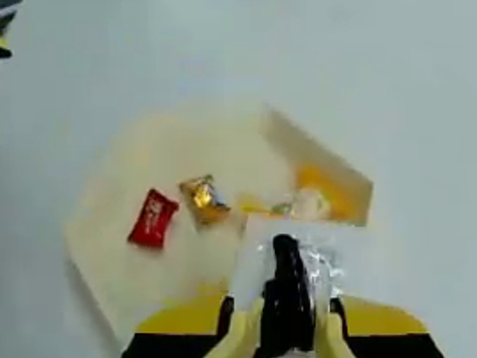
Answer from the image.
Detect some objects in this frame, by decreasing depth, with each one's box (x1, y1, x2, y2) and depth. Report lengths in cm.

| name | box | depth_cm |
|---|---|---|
| gold wrapped candy | [179, 174, 231, 225] | 27.3 |
| red wrapped candy | [128, 190, 179, 250] | 24.9 |

